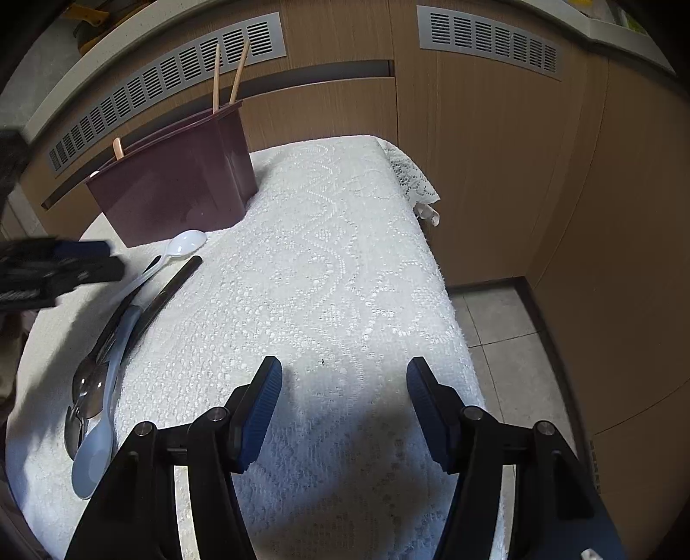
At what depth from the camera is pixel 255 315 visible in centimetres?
15.8

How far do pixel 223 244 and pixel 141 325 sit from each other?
9.8 cm

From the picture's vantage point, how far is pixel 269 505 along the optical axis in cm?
8.8

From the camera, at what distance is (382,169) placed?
0.264 meters

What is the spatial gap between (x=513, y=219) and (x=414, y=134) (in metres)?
0.316

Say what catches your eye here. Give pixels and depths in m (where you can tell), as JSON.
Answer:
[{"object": "lace-textured white cloth", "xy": [345, 267]}, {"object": "white plastic spoon", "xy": [183, 243], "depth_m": 0.212}, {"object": "maroon utensil caddy", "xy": [181, 189], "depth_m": 0.188}]

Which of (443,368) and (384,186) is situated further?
(384,186)

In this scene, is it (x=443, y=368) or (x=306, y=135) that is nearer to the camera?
(x=443, y=368)

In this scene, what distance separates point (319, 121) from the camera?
1.125 feet

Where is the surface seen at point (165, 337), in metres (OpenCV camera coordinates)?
(-0.123, 0.031, 0.153)

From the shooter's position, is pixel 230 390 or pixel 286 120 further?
pixel 286 120

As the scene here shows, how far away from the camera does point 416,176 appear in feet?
1.220

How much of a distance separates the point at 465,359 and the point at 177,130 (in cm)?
24.8

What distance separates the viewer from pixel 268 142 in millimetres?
361

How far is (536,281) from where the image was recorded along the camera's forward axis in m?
0.606

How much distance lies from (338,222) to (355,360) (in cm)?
11.9

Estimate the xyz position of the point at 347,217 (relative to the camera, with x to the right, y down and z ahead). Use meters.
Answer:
(0.004, -0.061, 0.211)

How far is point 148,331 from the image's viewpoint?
158 mm
